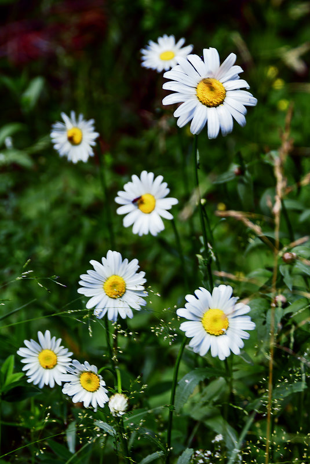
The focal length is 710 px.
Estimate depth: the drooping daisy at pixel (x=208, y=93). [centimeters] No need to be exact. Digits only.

37

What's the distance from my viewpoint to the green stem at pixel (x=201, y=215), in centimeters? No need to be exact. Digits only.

39

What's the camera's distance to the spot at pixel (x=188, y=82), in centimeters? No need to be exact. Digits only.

37

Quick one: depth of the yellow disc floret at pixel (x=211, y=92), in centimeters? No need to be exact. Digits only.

37

